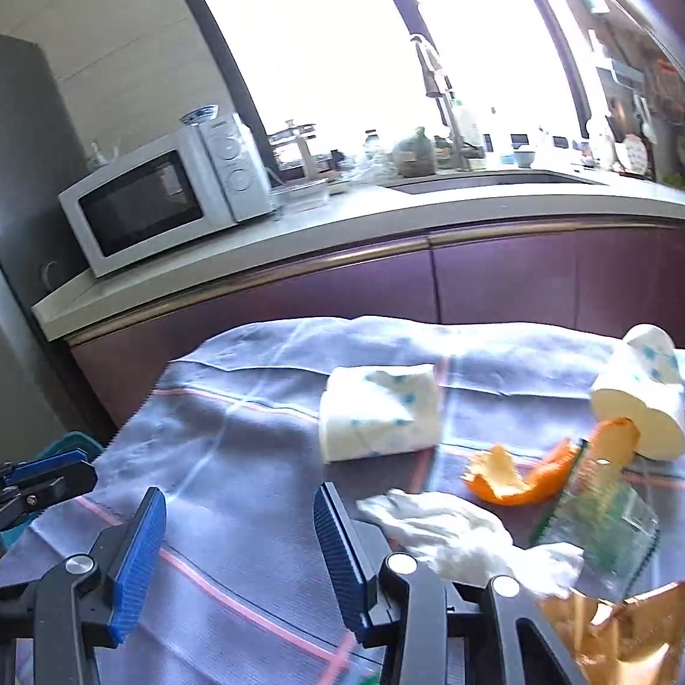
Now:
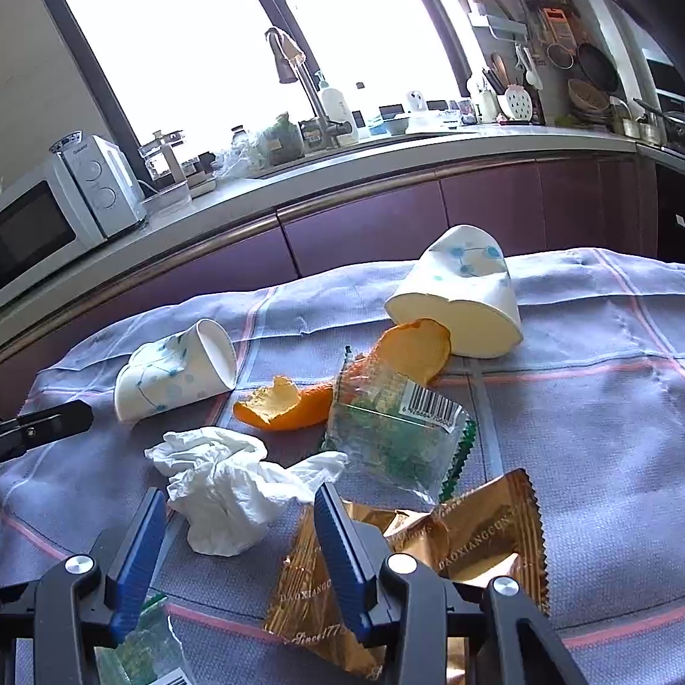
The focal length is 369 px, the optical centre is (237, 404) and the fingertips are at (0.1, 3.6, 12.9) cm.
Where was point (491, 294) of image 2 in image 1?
[674, 406]
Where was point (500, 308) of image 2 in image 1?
[678, 421]
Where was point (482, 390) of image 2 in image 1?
[649, 491]
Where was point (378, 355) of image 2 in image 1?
[595, 450]
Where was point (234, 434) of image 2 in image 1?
[472, 507]
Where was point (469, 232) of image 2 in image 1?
[658, 336]
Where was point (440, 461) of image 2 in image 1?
[630, 559]
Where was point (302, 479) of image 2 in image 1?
[547, 569]
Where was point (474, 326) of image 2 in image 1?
[658, 433]
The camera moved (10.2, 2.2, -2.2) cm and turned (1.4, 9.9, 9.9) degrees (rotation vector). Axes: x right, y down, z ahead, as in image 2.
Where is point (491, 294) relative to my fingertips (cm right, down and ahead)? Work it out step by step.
Same point in image 1: (674, 406)
Lens distortion: too large to triangulate
Depth by eye: about 16.3 cm
Right of the camera: about 14.2 cm
Down from the camera: about -6.2 cm
From the fingertips = (right, down, depth) - fingertips = (14.2, -6.2, 16.3) - (0.1, 3.6, 12.9) = (14.1, -9.8, 3.4) cm
Between the fingers? no
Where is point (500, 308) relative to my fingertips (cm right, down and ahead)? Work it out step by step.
Same point in image 1: (678, 421)
Lens distortion: too large to triangulate
Depth by eye: about 15.8 cm
Right of the camera: about 14.3 cm
Down from the camera: about -5.2 cm
From the fingertips = (right, down, depth) - fingertips = (14.3, -5.2, 15.8) - (0.1, 3.6, 12.9) = (14.2, -8.8, 2.9) cm
Between the fingers? no
